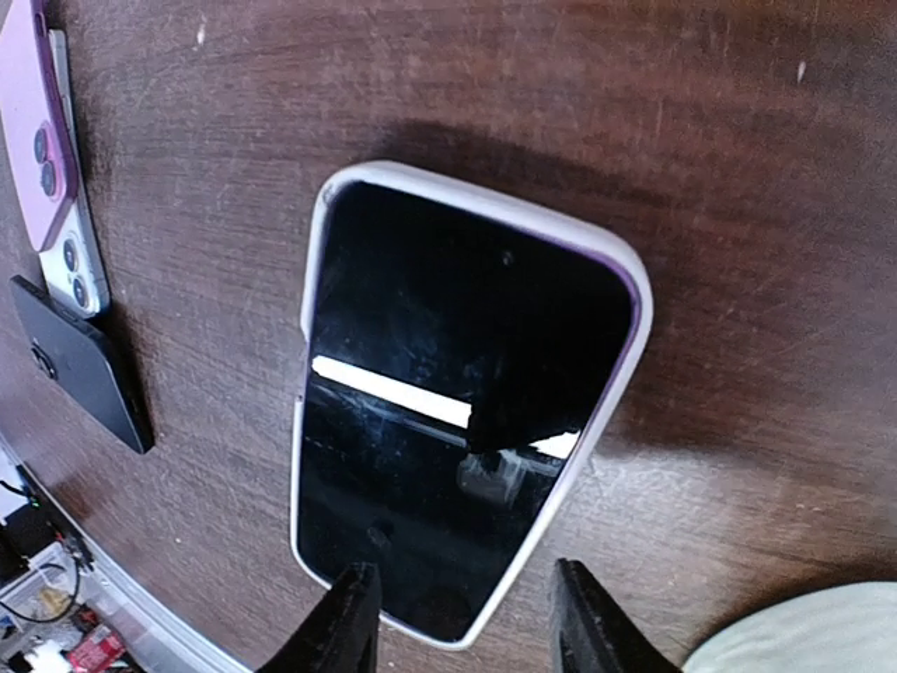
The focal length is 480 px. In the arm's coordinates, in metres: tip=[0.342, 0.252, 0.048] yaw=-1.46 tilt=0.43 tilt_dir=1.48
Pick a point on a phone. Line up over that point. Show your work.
Phone: pixel (474, 321)
Where the gripper would land: (500, 524)
Error right in the image ~ -0.006 m
Error up in the image ~ 0.053 m
Image right, in the arm's axes = (cos(yaw), sin(yaw)) = (cos(-1.46), sin(-1.46)) = (0.111, -0.994)
Image up, in the arm's axes = (-sin(yaw), cos(yaw)) = (0.994, 0.111)
Move = error right * image right + error up * image up = -0.006 * (0.111, -0.994) + 0.053 * (0.994, 0.111) = (0.052, 0.012) m
New position = tip + move = (0.342, 0.252) + (0.052, 0.012) = (0.394, 0.264) m
Length of the move = sqrt(0.052**2 + 0.012**2) = 0.053 m
Already lined up (within 0.02 m)? 0.053 >= 0.02, so no
